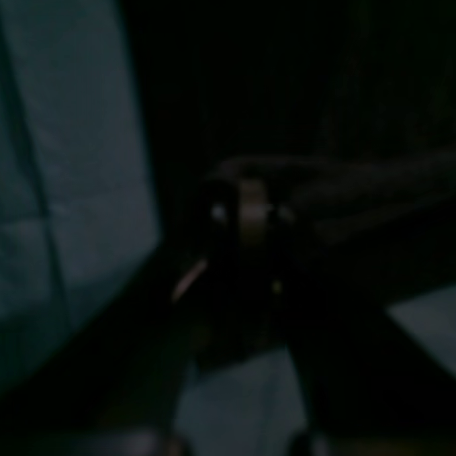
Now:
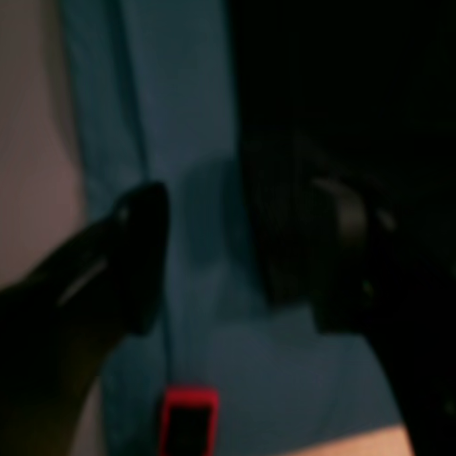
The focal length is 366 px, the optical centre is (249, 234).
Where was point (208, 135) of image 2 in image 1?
[118, 179]
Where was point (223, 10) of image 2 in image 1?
[127, 49]
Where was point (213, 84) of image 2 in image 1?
[120, 125]
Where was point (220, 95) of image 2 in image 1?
[128, 135]
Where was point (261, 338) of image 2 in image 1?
[195, 398]
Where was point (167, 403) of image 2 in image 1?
out of view
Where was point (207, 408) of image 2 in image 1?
out of view
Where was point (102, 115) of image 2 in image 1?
out of view
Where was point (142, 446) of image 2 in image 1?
out of view
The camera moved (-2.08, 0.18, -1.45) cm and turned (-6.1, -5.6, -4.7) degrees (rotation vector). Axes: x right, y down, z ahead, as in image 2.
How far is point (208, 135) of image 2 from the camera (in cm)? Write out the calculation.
Match in image 1: (118, 179)
Lens distortion: small
Without the rotation = (118, 179) rotated by (6.1, 5.6, 4.7) degrees = (161, 131)
Shift in x = 161 − 208 = -47 px
Pixels from centre = 161 − 249 = -88 px
Depth = (focal length × move right − pixels from centre × move ahead) / shift = (366 × (-2.08) − (-88) × (-1.45)) / (-47) = (-761.28 − 127.6) / (-47) = -888.88 / (-47) = 18.9 cm
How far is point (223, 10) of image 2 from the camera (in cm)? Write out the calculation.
Match in image 1: (127, 49)
Lens distortion: small
Without the rotation = (127, 49) rotated by (6.1, 5.6, 4.7) degrees = (177, -6)
Shift in x = 177 − 223 = -46 px
Pixels from centre = 177 − 249 = -72 px
Depth = (focal length × move right − pixels from centre × move ahead) / shift = (366 × (-2.08) − (-72) × (-1.45)) / (-46) = (-761.28 − 104.4) / (-46) = -865.68 / (-46) = 18.8 cm
